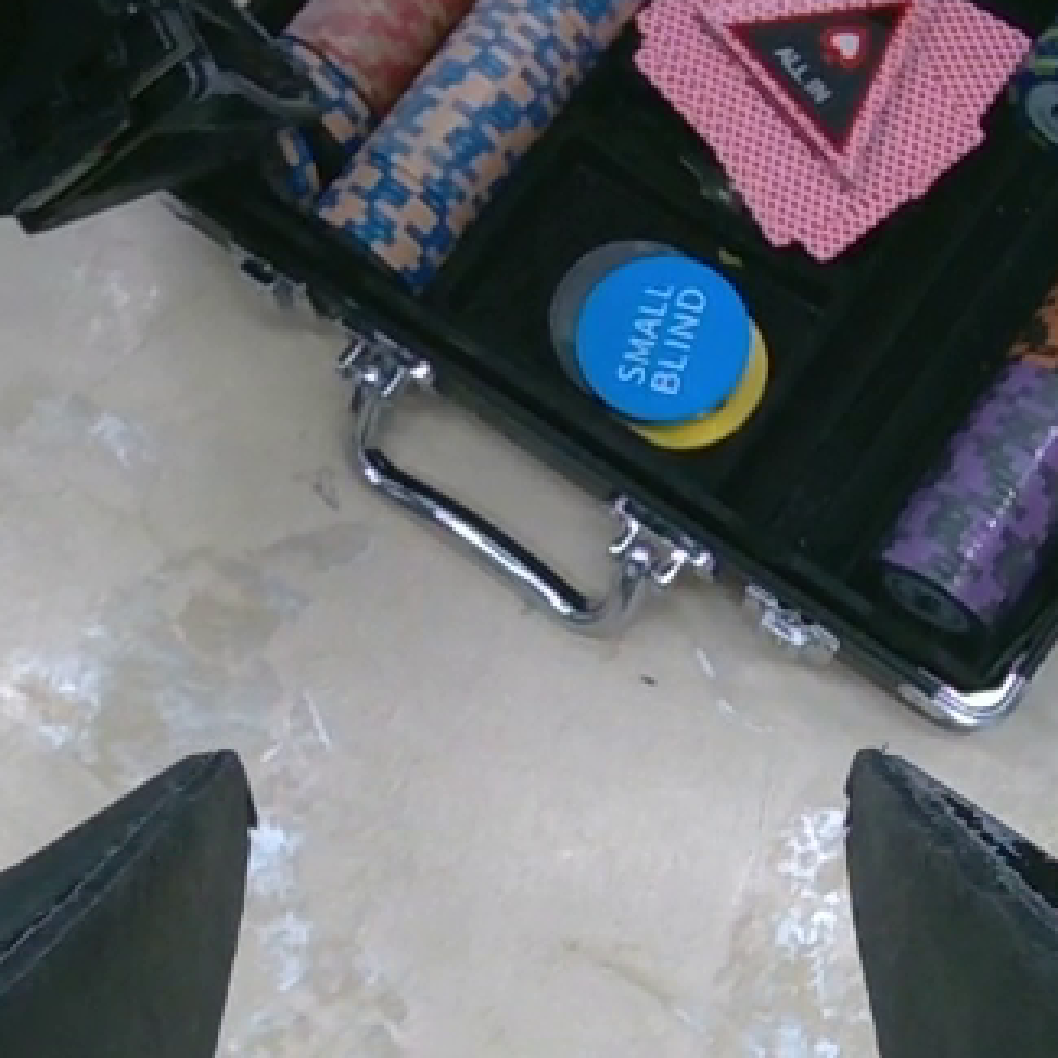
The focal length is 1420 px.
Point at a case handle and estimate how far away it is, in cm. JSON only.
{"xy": [389, 369], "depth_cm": 40.0}
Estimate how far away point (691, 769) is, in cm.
40.4
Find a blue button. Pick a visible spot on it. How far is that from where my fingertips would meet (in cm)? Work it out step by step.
Where the fingertips would meet: pixel (535, 866), depth: about 14.8 cm
Blue button: pixel (665, 317), depth: about 40.6 cm
Forward = object depth - fingertip depth = 40.6 - 14.8 = 25.8 cm
Right of the fingertips: about 3.4 cm
Down from the fingertips: about -11.1 cm
Straight-line distance = sqrt(forward^2 + right^2 + down^2) = sqrt(25.8^2 + 3.4^2 + (-11.1)^2) = 28.3 cm
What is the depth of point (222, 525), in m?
0.430
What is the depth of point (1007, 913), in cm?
10.0
